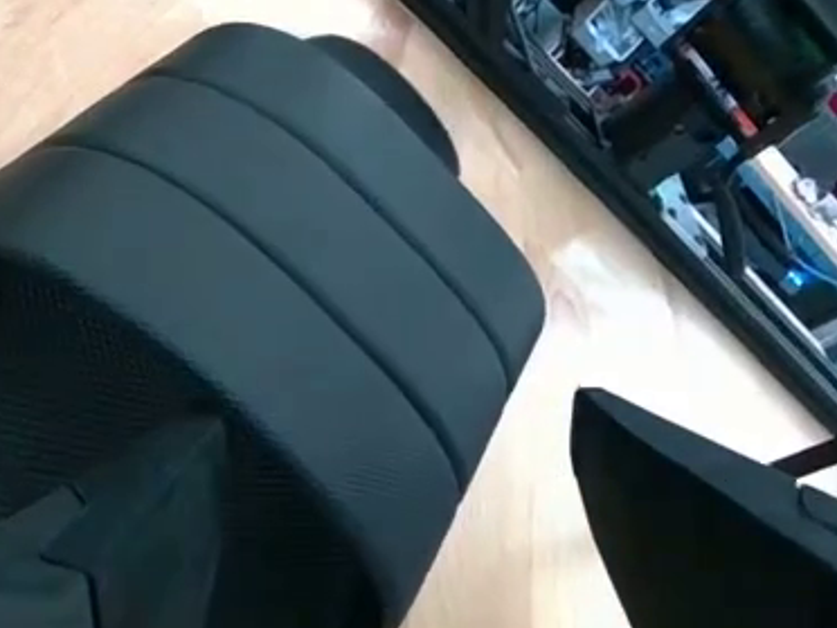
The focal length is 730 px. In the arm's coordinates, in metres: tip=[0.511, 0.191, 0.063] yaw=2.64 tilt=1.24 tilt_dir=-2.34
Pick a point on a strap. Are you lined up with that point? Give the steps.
Strap: at (345, 347)
Going straight down, the gripper lands at: (383, 429)
Error right in the image ≈ -0.010 m
Error up in the image ≈ 0.009 m
Image right, in the arm's axes = (cos(yaw), sin(yaw)) = (cos(2.64), sin(2.64)) = (-0.877, 0.481)
Image up, in the arm's axes = (-sin(yaw), cos(yaw)) = (-0.481, -0.877)
Move = error right × image right + error up × image up = -0.010 × (-0.877, 0.481) + 0.009 × (-0.481, -0.877) = (0.004, -0.013) m
New position = tip + move = (0.511, 0.191) + (0.004, -0.013) = (0.515, 0.178) m
Length of the move = √(0.004² + (-0.013)²) = 0.014 m
Lined up (within 0.02 m)? 0.014 < 0.02, so yes
